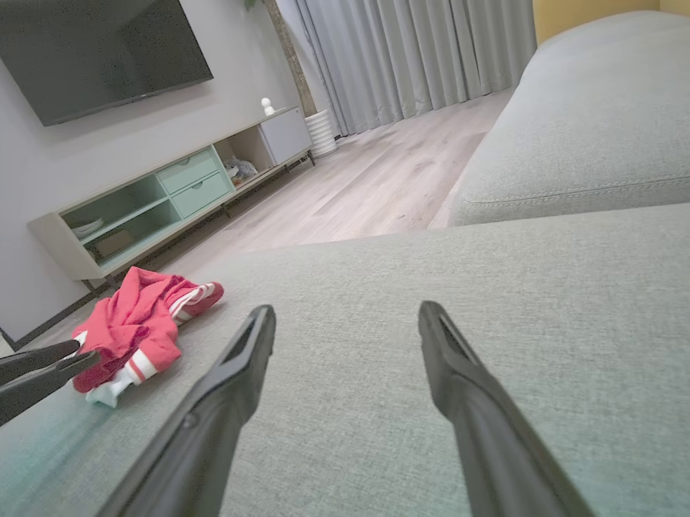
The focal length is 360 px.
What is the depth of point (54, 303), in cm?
186.2
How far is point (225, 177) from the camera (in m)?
2.296
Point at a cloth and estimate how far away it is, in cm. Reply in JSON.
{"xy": [119, 336], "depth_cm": 30.5}
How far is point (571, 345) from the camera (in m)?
0.171
